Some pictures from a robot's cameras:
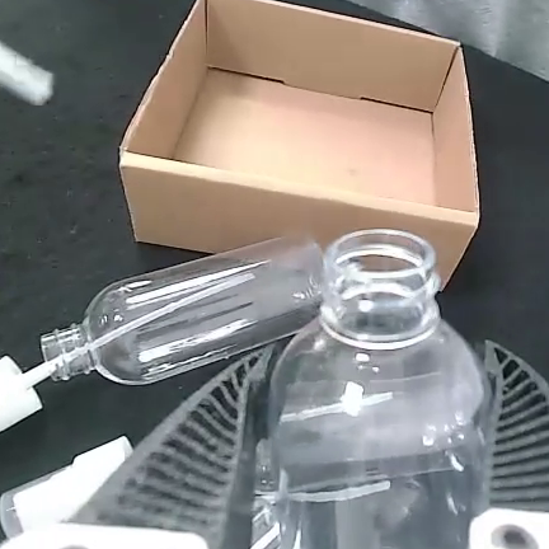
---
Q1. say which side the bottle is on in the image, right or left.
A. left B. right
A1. B. right

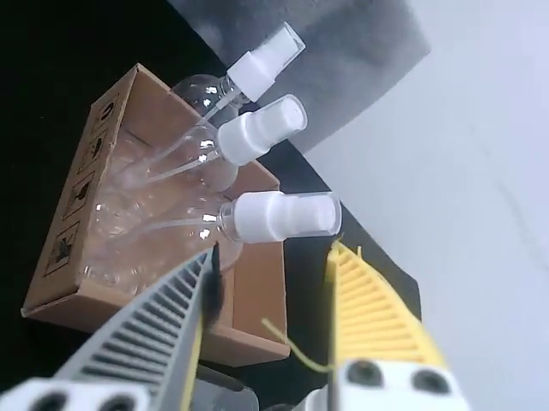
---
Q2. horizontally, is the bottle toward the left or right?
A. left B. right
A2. A. left

